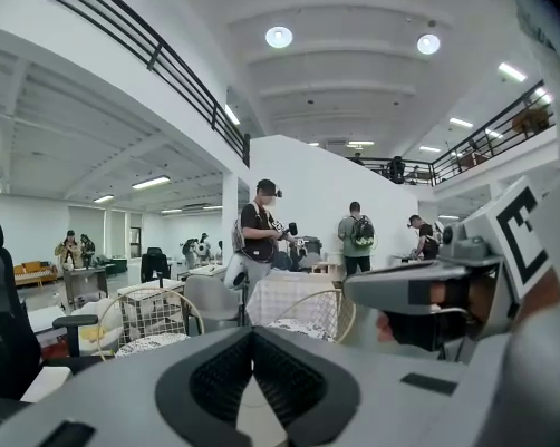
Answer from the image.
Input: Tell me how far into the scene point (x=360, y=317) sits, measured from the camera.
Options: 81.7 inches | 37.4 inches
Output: 81.7 inches
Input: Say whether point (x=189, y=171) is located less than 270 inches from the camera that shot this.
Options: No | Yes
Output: Yes
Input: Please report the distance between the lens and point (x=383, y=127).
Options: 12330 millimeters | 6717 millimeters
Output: 6717 millimeters
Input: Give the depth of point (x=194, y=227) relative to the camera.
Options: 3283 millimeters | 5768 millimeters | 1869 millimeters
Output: 5768 millimeters
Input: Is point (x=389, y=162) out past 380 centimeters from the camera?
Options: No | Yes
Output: Yes
